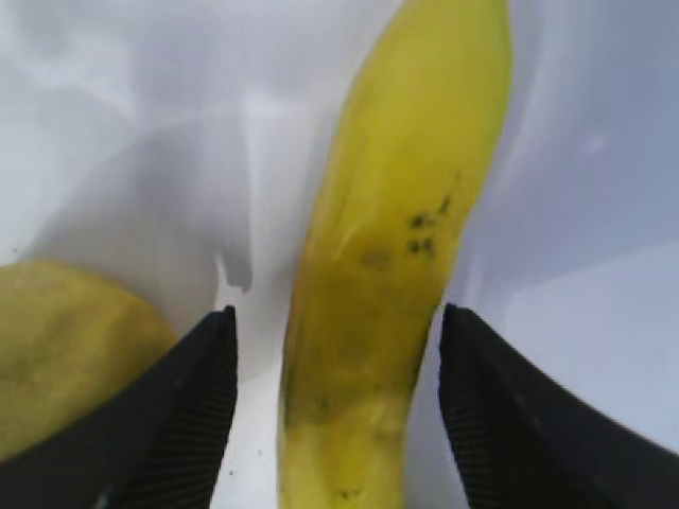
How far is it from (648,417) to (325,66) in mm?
146

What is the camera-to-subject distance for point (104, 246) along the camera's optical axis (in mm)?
142

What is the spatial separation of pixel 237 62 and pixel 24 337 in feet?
0.249

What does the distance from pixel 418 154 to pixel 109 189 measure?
8.4 centimetres

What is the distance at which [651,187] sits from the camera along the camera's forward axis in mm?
140

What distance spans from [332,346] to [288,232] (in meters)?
0.043

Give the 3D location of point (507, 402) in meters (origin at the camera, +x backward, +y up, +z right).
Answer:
(-0.082, -0.026, 0.026)

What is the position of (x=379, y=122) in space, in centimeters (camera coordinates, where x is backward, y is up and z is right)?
(-10.0, 2.2, 0.7)

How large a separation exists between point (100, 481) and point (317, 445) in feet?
0.199

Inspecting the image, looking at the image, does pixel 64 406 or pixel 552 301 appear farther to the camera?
pixel 552 301

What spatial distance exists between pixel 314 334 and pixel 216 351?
0.020 meters

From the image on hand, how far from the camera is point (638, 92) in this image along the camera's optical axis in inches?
5.21

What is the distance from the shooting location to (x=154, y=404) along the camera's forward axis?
0.079m

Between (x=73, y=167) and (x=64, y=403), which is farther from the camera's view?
(x=73, y=167)

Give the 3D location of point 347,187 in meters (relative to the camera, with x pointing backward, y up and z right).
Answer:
(-0.104, 0.010, 0.001)

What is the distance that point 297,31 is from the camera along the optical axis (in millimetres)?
125

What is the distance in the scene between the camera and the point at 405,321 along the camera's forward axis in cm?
10.8

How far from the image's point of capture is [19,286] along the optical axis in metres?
0.103

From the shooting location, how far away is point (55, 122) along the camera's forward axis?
0.131 meters

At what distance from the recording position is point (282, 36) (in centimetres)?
12.6
